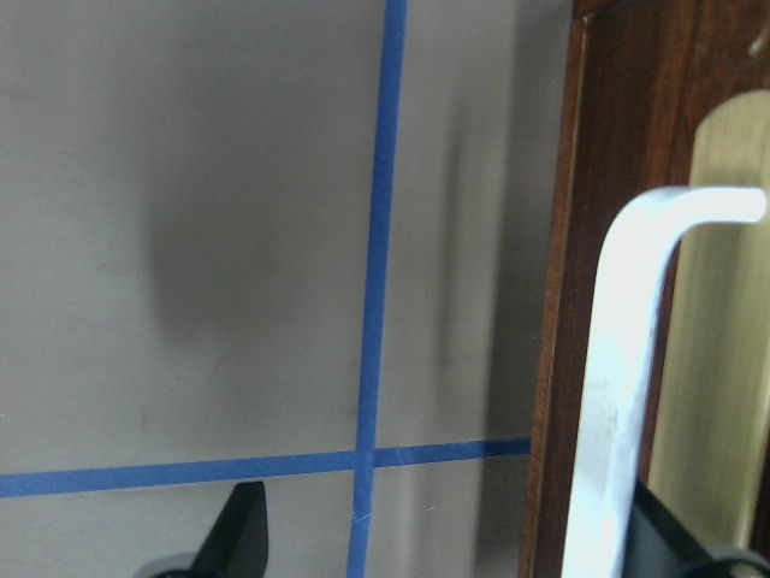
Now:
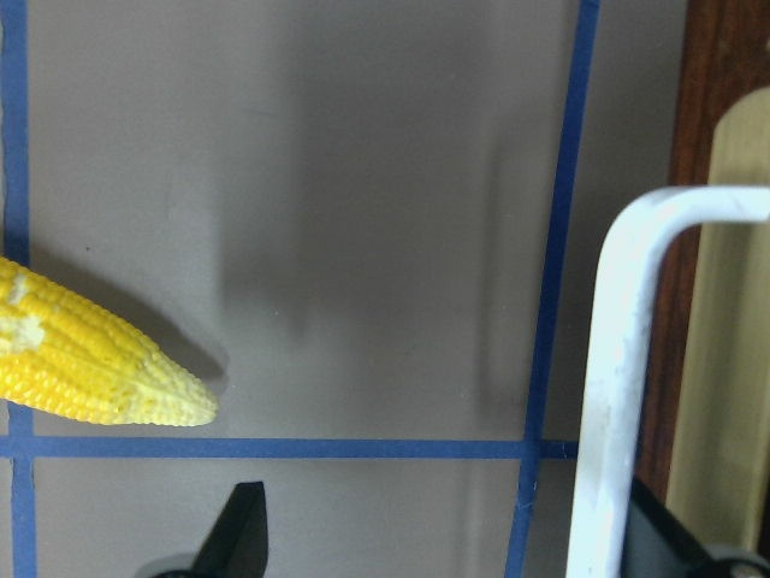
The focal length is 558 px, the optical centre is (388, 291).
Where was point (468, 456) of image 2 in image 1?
[296, 472]
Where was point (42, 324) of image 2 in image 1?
out of view
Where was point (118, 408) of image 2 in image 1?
out of view
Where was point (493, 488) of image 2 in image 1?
[326, 502]
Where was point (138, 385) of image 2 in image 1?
out of view
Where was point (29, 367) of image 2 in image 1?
out of view
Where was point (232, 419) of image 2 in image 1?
[7, 452]
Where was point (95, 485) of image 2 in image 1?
out of view
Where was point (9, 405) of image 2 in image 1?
out of view
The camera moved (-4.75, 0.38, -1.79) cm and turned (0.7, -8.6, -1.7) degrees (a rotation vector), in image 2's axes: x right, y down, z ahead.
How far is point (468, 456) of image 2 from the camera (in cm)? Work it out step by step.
In image 1: (296, 472)
Lens distortion: small
Corrected for the turn = (296, 472) rotated by (-0.7, 8.6, 1.7) degrees = (375, 475)
Parallax in x = 375 − 468 = -93 px
Pixels from centre = 375 − 388 = -13 px
Depth = (focal length × move right − pixels from centre × move ahead) / parallax = (558 × (-4.75) − (-13) × (-1.79)) / (-93) = (-2650.5 − 23.27) / (-93) = -2673.77 / (-93) = 28.8 cm
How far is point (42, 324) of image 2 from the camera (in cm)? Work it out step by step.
In image 1: out of view, so can't triangulate
Depth by eye ≈ 20.3 cm
